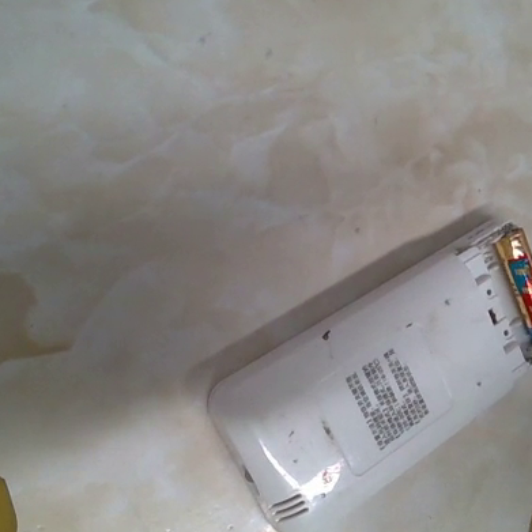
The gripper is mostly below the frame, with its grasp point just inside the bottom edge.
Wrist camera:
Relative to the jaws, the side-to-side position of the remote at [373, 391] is 3.0cm right.
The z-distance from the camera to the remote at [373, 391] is 16.0cm.
